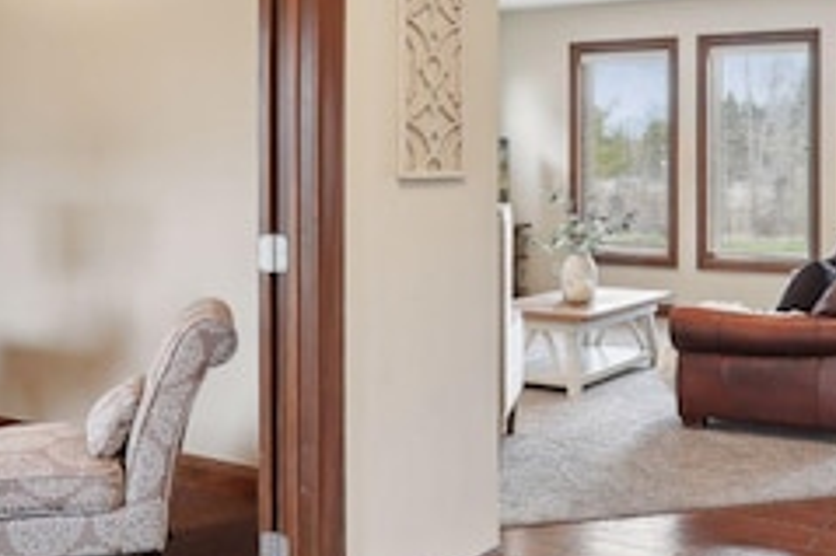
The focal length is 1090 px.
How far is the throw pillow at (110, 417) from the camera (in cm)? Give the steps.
Opposite edges: (132, 376), (104, 459)
True size ≈ 26.3 cm
Size in pixels = √((132 − 104)² + (459 − 376)²) = 88 px
Depth = focal length × true size / size in pixels = 1090 × 26.3 / 88 = 325.8 cm
